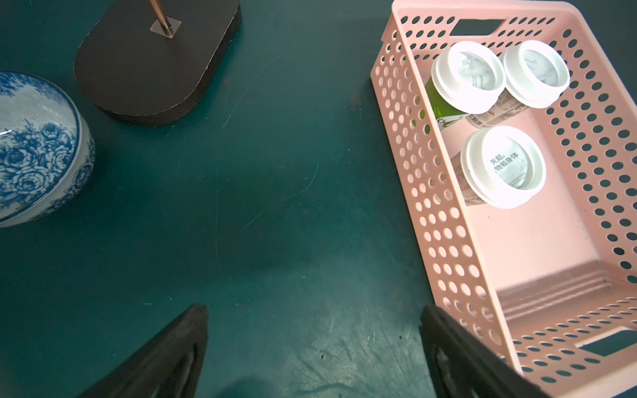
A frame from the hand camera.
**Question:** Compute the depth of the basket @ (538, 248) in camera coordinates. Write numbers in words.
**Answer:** Two hundred sixty-two millimetres

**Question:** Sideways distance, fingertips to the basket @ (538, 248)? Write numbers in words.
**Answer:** Right two hundred sixty-two millimetres

